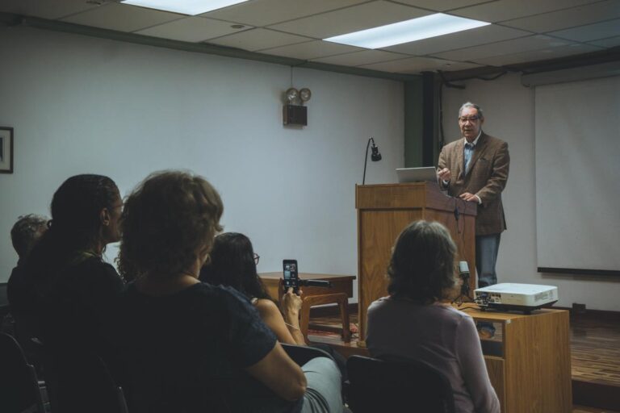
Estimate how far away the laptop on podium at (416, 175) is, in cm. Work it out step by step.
Edge pixels: (396, 175), (436, 174)
Actual size ≈ 23.7 cm
Size in the image = √((436 − 396)² + (175 − 174)²) = 40 px
Focal length ≈ 760 px
Distance from the camera = focal length × actual size / size in the image = 760 × 23.7 / 40 = 450.3 cm
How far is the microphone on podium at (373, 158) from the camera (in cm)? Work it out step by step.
Edge pixels: (369, 137), (364, 184)
Actual size ≈ 37.3 cm
Size in the image = √((369 − 364)² + (184 − 137)²) = 47 px
Distance from the camera = focal length × actual size / size in the image = 760 × 37.3 / 47 = 603.1 cm
